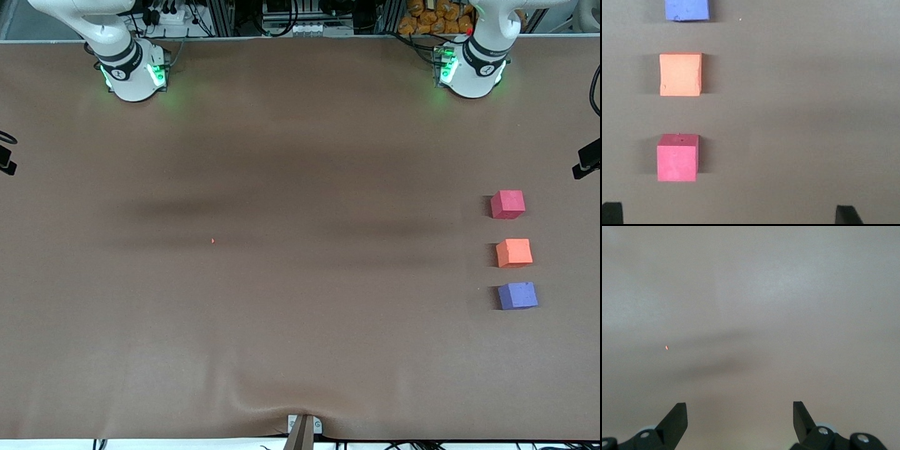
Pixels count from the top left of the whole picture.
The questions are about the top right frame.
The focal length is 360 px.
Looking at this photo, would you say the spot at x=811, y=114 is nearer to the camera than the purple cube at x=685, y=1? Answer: No
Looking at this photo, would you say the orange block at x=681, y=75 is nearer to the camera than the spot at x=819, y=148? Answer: Yes
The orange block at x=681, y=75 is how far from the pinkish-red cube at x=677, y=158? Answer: About 13.1cm apart.
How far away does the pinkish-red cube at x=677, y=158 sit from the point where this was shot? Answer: Estimated at 56.9cm.
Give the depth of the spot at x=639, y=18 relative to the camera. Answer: The depth is 56.9cm.
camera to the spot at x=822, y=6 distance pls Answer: Looks like 58.7cm.
